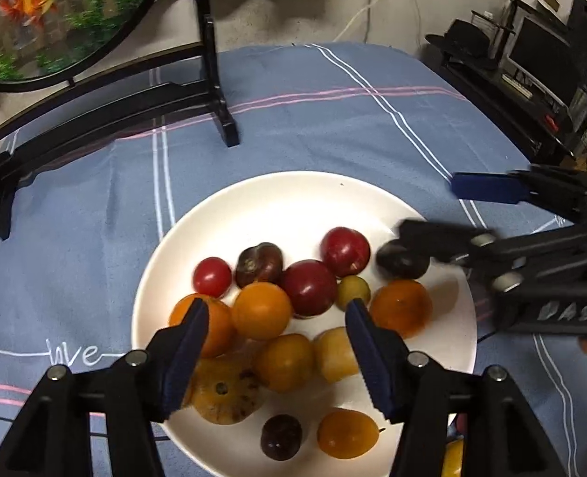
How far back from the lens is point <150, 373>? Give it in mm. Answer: about 69 millimeters
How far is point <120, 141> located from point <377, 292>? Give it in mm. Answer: about 349 millimeters
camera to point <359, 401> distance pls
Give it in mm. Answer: about 179 millimeters
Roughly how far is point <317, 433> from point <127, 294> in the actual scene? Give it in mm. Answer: about 184 millimeters
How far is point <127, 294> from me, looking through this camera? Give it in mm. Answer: about 211 millimeters
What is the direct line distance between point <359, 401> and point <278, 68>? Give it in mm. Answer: about 456 millimeters
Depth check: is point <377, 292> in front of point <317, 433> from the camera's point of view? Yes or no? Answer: no
